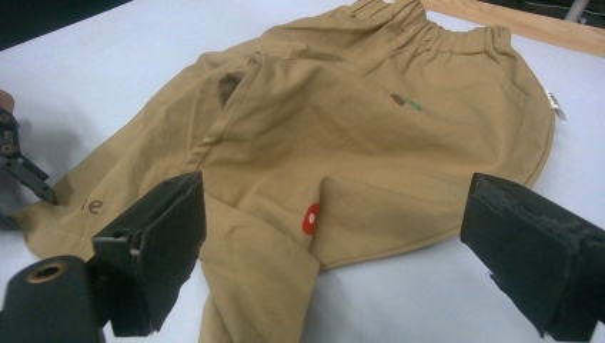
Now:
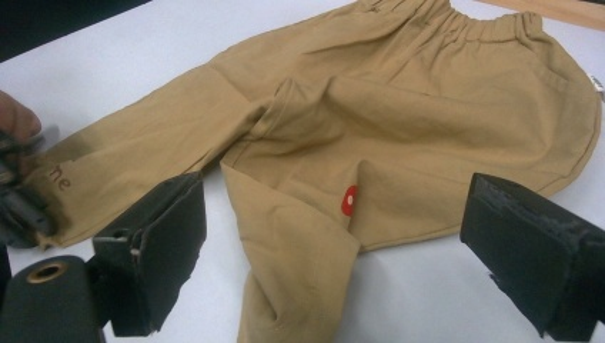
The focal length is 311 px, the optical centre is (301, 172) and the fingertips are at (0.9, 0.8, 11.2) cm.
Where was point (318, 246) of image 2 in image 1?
[277, 267]
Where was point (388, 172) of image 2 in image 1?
[351, 188]
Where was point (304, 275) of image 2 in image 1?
[262, 297]
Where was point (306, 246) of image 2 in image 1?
[264, 267]
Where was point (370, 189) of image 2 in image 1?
[333, 205]
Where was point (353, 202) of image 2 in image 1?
[314, 220]
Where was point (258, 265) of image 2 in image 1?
[218, 288]
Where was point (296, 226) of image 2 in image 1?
[255, 247]
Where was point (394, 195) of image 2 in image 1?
[356, 211]
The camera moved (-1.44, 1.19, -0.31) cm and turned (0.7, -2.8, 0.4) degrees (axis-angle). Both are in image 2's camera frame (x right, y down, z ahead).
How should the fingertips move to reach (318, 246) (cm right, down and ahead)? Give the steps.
Same point in image 1: (277, 267)
Lens distortion: small
With the camera's turn undone = (277, 267) rotated by (-0.7, 2.8, -0.4) degrees = (293, 271)
Parallax in x = 293 - 318 = -25 px
Pixels from centre = 293 - 301 = -8 px
Depth = (focal length · move right - pixels from centre · move ahead) / parallax = (311 · (-1.44) - (-8) · (-0.31)) / (-25) = (-447.84 - 2.48) / (-25) = -450.32 / (-25) = 18.0 cm
Right of the camera = (x - centre x) · depth / focal length = (318 - 301) · 18.0 / 311 = 1.0 cm
Down from the camera = (y - centre y) · depth / focal length = (246 - 172) · 18.0 / 311 = 4.3 cm
From the fingertips = (right, down, depth) - fingertips = (1.0, 4.3, 18.0) - (0.9, 0.8, 11.2) = (0.1, 3.5, 6.8) cm
Between the fingers? no
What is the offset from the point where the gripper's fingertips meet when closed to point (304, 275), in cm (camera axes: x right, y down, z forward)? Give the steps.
Same point in image 1: (262, 297)
Lens distortion: small
With the camera's turn undone = (262, 297) rotated by (-0.7, 2.8, -0.4) degrees = (278, 301)
Parallax in x = 278 - 304 = -26 px
Pixels from centre = 278 - 301 = -23 px
Depth = (focal length · move right - pixels from centre · move ahead) / parallax = (311 · (-1.44) - (-23) · (-0.31)) / (-26) = (-447.84 - 7.13) / (-26) = -454.97 / (-26) = 17.5 cm
Right of the camera = (x - centre x) · depth / focal length = (304 - 301) · 17.5 / 311 = 0.2 cm
Down from the camera = (y - centre y) · depth / focal length = (275 - 172) · 17.5 / 311 = 5.8 cm
From the fingertips = (right, down, depth) - fingertips = (0.2, 5.8, 17.5) - (0.9, 0.8, 11.2) = (-0.7, 5.0, 6.3) cm
Between the fingers? no
